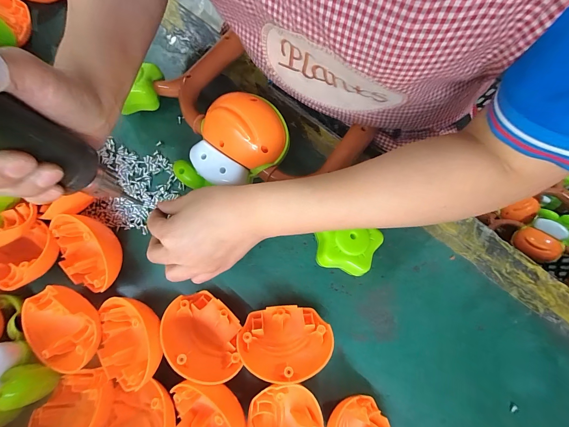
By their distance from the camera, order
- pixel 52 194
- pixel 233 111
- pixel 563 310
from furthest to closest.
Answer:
pixel 563 310, pixel 233 111, pixel 52 194

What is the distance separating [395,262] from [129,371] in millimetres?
293

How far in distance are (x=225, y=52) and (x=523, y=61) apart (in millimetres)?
292

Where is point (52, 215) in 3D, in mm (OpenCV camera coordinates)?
(-242, 2, 280)

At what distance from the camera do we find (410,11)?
0.437ft

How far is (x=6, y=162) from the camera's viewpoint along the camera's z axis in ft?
0.480

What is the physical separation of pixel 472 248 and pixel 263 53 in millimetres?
305

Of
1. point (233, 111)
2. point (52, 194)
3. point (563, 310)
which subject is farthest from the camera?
point (563, 310)

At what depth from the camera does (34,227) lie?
28.9 centimetres

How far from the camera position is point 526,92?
147 millimetres

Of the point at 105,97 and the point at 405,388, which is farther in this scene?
the point at 405,388

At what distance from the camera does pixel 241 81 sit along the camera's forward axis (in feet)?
1.157

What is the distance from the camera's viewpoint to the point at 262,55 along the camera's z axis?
0.821ft

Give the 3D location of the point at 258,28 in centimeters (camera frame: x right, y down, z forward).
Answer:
(-2.2, -15.6, 22.5)

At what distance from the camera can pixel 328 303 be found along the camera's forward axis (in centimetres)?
30.0

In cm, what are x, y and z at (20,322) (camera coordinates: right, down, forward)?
(-27.4, 11.3, 27.8)

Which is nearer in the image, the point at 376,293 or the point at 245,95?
the point at 245,95

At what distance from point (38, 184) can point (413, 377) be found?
14.51 inches

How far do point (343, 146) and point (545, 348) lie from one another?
1.016 feet

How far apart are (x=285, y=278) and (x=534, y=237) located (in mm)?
716

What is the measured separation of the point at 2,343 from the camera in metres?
0.261

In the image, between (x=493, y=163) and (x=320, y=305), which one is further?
(x=320, y=305)

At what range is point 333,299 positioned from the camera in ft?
0.989
